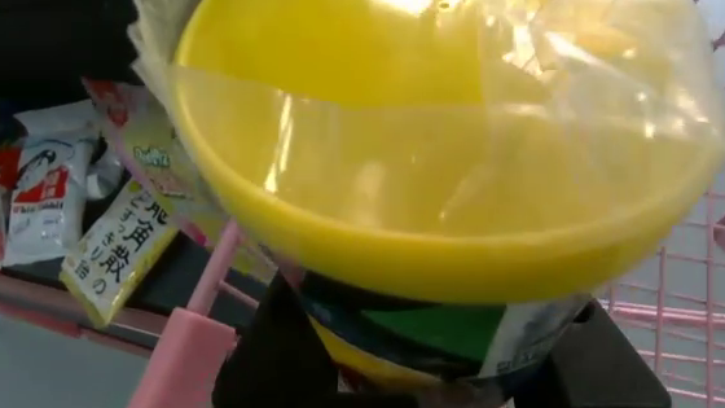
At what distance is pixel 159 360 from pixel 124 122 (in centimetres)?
24.0

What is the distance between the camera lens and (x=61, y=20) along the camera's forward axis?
1.752 feet

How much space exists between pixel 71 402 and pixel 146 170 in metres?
0.951

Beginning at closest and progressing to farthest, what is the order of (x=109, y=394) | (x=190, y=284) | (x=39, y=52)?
(x=190, y=284)
(x=39, y=52)
(x=109, y=394)

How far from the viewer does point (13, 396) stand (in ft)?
3.553

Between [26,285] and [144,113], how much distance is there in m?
0.402

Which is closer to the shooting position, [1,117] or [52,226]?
[52,226]

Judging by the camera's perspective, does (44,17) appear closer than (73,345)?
Yes

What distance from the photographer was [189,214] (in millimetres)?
376

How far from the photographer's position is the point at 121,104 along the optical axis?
334mm

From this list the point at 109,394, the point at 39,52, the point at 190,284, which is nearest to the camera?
the point at 190,284

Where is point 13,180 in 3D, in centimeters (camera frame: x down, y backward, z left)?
(-3.2, -61.2, 48.1)

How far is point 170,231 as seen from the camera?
0.474 meters

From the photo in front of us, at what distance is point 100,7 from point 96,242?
0.870 ft

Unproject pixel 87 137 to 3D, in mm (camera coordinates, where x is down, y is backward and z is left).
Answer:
(-87, -584, 364)

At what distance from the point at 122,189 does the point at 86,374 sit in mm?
729

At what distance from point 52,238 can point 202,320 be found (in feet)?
1.596

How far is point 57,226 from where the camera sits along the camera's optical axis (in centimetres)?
54.2

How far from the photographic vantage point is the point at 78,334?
1030 millimetres

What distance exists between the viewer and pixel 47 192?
1.831 feet

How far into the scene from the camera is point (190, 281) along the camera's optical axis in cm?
46.5

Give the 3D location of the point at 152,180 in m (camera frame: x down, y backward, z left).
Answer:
(-0.019, -0.369, 0.177)

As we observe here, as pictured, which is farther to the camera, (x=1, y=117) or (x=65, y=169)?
(x=1, y=117)
